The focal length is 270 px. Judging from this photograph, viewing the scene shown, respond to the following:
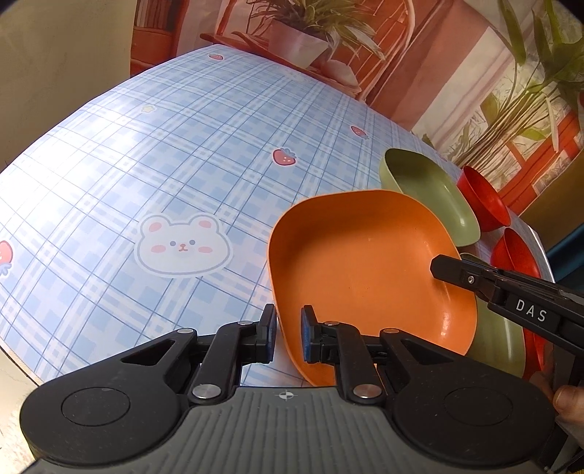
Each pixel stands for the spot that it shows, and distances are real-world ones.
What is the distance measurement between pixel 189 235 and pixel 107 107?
0.665ft

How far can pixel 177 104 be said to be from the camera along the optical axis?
26.1 centimetres

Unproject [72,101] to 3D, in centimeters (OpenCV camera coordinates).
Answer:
(-75.6, -49.9, 63.5)

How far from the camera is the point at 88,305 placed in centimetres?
13.1

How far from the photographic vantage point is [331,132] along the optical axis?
0.33 m

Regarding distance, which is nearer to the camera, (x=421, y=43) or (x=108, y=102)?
(x=108, y=102)

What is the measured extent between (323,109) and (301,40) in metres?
0.26

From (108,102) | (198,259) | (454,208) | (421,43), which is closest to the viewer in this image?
(198,259)

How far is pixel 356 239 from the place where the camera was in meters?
0.21

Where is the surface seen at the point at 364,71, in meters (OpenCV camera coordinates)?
(0.162, -0.364, 0.484)

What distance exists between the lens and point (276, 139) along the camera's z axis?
27.5 centimetres

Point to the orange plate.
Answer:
(365, 263)

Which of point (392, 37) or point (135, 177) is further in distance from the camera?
point (392, 37)

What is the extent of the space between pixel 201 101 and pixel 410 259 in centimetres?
27.3

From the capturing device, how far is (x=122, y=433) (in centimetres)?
3.8

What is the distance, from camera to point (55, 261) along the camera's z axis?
0.13 m

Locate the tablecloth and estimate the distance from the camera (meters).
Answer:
(146, 164), 0.202 meters

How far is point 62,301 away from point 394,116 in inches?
25.45

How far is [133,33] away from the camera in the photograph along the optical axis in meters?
0.53
